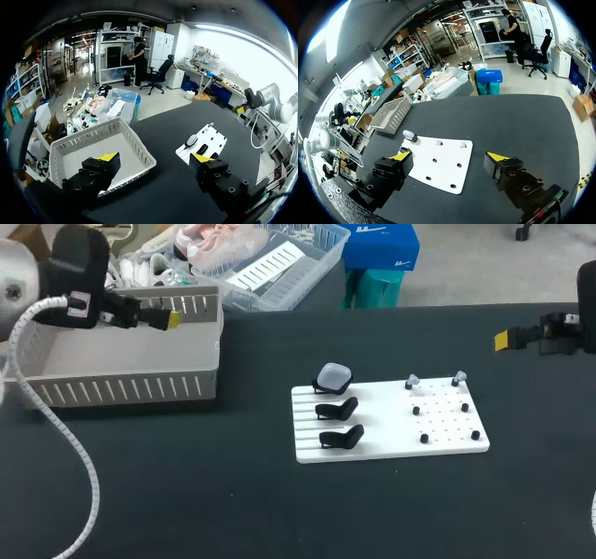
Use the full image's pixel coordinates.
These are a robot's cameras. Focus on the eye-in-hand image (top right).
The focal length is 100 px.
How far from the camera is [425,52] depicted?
2824 mm

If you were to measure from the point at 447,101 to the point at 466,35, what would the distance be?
500.1 centimetres

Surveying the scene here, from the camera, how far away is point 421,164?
28.9 centimetres

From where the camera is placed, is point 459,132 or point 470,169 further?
point 459,132

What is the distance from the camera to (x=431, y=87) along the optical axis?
1.040 meters

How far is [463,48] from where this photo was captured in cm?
403.9

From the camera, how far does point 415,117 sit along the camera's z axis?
0.499m

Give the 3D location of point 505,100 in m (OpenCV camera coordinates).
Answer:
(0.217, -0.062, 0.330)

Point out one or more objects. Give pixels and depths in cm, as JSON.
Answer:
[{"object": "board", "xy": [437, 164], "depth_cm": 26.9}]

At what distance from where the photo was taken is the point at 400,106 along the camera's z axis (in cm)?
52.0

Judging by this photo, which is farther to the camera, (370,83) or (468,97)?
(370,83)

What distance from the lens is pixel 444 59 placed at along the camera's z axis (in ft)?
13.790

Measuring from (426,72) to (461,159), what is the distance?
132.26 inches

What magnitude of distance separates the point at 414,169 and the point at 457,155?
15.4 cm

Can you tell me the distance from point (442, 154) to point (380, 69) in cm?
543.1

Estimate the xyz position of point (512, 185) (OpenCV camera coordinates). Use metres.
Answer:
(0.040, 0.044, 0.042)

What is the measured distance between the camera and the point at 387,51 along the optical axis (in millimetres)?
3384

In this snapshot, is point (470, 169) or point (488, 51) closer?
point (470, 169)
